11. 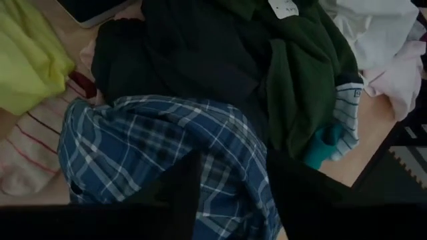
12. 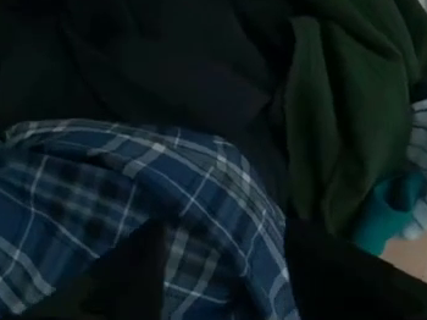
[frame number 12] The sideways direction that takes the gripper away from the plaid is right.
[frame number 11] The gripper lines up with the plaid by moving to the left.
